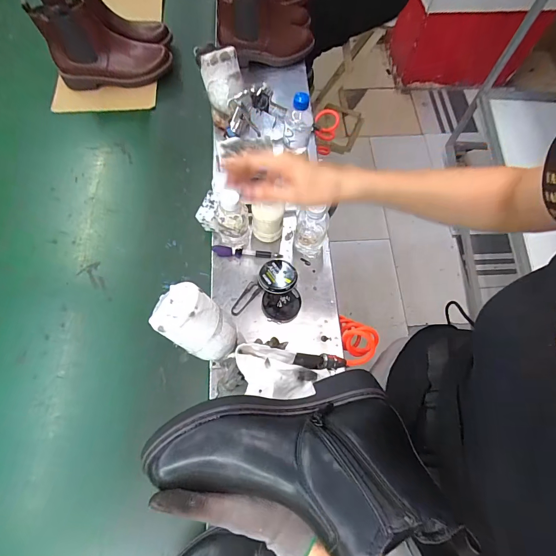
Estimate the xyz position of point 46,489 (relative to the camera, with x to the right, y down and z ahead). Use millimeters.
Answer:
(-363, 331, 530)

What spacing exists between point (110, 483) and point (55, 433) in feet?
0.42

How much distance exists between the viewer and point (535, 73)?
6.856ft

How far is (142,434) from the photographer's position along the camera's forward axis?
0.56m

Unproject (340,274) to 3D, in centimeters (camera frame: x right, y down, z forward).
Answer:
(27.1, -1.5, 146.0)

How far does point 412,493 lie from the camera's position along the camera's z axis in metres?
0.26

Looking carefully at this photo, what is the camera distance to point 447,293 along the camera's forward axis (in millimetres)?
1448

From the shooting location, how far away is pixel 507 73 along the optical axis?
78.42 inches

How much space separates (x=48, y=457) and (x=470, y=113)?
1.87 meters

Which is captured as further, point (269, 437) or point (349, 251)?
point (349, 251)

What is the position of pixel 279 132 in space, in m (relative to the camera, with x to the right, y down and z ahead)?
(0.003, -0.335, 0.779)

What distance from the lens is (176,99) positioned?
2.845 ft

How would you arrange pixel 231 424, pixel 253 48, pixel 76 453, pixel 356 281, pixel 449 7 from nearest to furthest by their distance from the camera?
pixel 231 424 → pixel 76 453 → pixel 253 48 → pixel 356 281 → pixel 449 7

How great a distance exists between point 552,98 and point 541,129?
0.12 m

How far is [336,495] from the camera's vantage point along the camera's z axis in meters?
0.26

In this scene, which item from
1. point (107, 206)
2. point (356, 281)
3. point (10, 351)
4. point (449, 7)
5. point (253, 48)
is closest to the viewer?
point (10, 351)

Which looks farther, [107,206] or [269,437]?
[107,206]

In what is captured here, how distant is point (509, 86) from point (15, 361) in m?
2.69

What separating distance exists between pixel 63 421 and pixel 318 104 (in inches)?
69.09

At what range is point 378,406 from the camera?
333mm

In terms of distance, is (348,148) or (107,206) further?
(348,148)

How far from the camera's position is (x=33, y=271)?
67.4cm

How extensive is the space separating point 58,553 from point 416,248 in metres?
1.42
